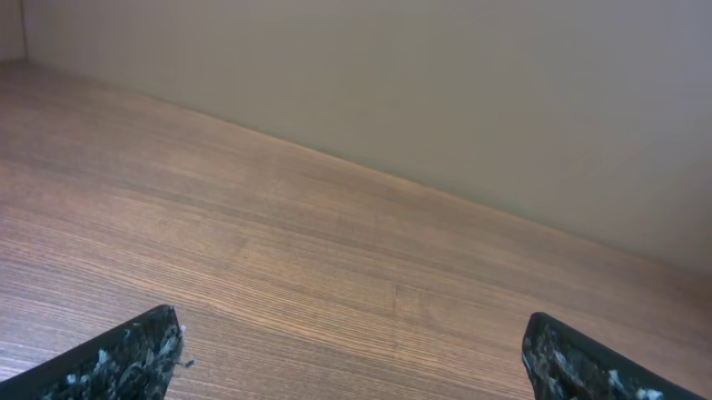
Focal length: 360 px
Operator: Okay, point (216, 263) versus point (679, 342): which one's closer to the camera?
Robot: The closer one is point (216, 263).
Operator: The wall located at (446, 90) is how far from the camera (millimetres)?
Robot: Roughly 568 mm.
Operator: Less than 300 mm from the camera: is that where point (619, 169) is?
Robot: No
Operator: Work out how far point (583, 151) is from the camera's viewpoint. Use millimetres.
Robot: Roughly 597 mm from the viewpoint.
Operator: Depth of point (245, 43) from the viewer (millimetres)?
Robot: Roughly 556 mm from the viewpoint.
